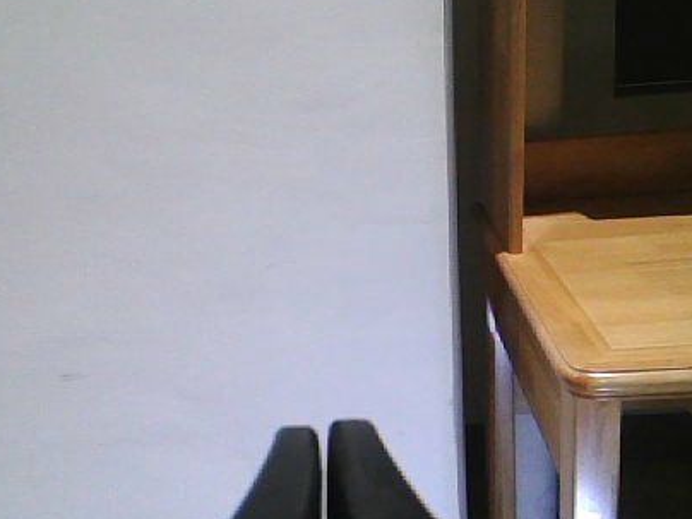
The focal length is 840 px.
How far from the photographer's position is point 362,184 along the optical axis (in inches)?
35.67

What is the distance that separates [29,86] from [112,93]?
0.084m

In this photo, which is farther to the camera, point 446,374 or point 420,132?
point 446,374

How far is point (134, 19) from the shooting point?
2.786 ft

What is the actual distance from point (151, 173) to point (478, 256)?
433mm

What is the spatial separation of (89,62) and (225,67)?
0.137 meters

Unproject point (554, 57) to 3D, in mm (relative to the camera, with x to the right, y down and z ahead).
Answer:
(265, -258, 1103)

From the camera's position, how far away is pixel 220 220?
917mm

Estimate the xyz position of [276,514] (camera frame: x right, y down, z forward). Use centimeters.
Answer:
(-0.7, 2.7, 9.1)

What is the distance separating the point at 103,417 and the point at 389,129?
1.546 feet

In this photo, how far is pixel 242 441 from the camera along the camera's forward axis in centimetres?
100.4

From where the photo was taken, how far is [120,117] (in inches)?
34.69

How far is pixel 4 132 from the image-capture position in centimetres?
88.5

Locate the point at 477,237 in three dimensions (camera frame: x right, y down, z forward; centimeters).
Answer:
(17.0, -2.9, 110.7)

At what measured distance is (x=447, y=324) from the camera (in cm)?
95.8

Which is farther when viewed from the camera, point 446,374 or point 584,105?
point 584,105

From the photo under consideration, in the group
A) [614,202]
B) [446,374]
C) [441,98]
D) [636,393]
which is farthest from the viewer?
[614,202]

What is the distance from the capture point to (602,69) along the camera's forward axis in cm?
111.4

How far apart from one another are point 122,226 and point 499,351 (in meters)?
0.478

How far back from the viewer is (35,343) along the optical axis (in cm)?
96.0

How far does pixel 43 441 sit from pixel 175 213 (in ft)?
1.076

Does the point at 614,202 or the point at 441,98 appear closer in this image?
the point at 441,98

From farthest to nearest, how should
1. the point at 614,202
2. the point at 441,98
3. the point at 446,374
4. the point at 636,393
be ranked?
1. the point at 614,202
2. the point at 446,374
3. the point at 441,98
4. the point at 636,393
